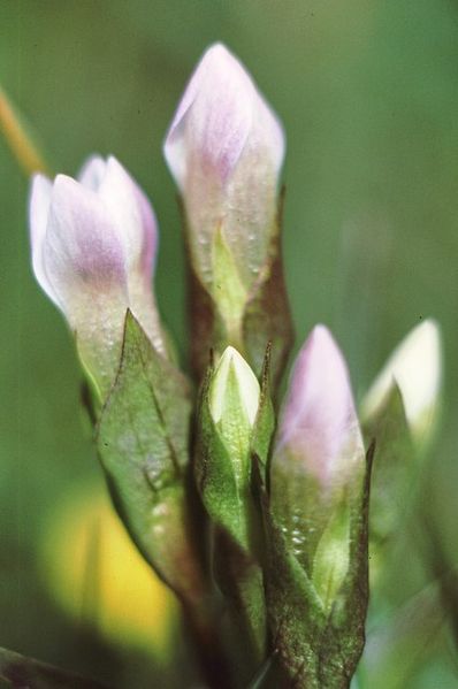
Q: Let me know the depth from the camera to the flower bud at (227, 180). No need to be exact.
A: 9 cm
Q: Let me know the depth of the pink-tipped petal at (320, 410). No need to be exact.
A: 8 cm
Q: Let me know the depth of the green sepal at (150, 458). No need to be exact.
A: 9 cm
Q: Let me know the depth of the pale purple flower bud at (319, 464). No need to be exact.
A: 8 cm
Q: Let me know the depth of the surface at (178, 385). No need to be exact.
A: 9 cm
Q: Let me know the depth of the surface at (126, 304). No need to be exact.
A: 9 cm
